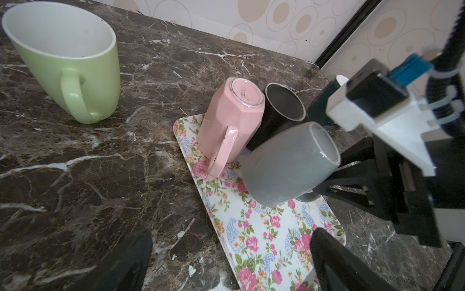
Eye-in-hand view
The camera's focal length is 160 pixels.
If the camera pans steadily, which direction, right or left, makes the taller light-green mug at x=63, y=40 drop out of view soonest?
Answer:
right
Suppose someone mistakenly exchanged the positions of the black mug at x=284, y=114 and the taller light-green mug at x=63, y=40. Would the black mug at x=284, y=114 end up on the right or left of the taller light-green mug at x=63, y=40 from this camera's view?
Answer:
left
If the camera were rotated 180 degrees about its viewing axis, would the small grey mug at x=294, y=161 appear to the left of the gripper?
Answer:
yes
